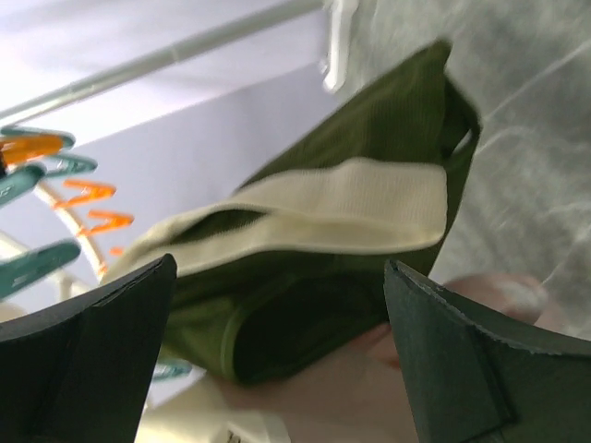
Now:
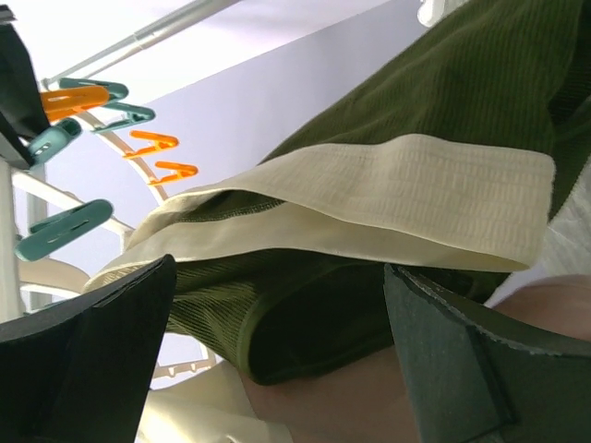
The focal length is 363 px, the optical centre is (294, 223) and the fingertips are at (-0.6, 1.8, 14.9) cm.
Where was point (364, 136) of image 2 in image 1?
[319, 165]
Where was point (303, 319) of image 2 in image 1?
[274, 328]
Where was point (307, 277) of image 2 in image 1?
[277, 287]
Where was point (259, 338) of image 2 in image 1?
[239, 343]
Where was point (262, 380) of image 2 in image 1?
[245, 382]
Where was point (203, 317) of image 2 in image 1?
[182, 336]
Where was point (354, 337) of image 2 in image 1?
[316, 339]
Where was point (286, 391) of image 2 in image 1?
[262, 394]
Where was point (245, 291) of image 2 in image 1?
[222, 306]
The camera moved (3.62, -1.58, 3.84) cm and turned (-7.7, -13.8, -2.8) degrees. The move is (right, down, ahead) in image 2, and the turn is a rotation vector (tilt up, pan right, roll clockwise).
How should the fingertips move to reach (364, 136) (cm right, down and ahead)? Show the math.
Match in image 1: (319, 165)
Lens distortion: small
Without the rotation = (319, 165) rotated by (7.7, 13.8, 2.8) degrees = (417, 113)
Parallax in x = 417 − 364 = 53 px
Pixels from centre = 417 − 294 = 123 px
Depth = (focal length × move right − pixels from centre × move ahead) / parallax = (363 × 3.62 − 123 × 3.84) / 53 = (1314.06 − 472.32) / 53 = 841.74 / 53 = 15.9 cm
Right of the camera = (x − centre x) × depth / focal length = (364 − 294) × 15.9 / 363 = 3.1 cm
Down from the camera = (y − centre y) × depth / focal length = (136 − 223) × 15.9 / 363 = -3.8 cm
Offset = (right, down, depth) − fingertips = (3.1, -3.8, 15.9) − (-0.6, 1.8, 14.9) = (3.7, -5.6, 1.0) cm
Would closing now pinch that exact spot? no
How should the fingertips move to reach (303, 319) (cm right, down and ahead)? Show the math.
Match in image 1: (274, 328)
Lens distortion: small
Without the rotation = (274, 328) rotated by (7.7, 13.8, 2.8) degrees = (358, 279)
Parallax in x = 358 − 303 = 55 px
Pixels from centre = 358 − 294 = 64 px
Depth = (focal length × move right − pixels from centre × move ahead) / parallax = (363 × 3.62 − 64 × 3.84) / 55 = (1314.06 − 245.76) / 55 = 1068.3 / 55 = 19.4 cm
Right of the camera = (x − centre x) × depth / focal length = (303 − 294) × 19.4 / 363 = 0.5 cm
Down from the camera = (y − centre y) × depth / focal length = (319 − 223) × 19.4 / 363 = 5.1 cm
Offset = (right, down, depth) − fingertips = (0.5, 5.1, 19.4) − (-0.6, 1.8, 14.9) = (1.1, 3.3, 4.5) cm
Would closing now pinch that exact spot? no
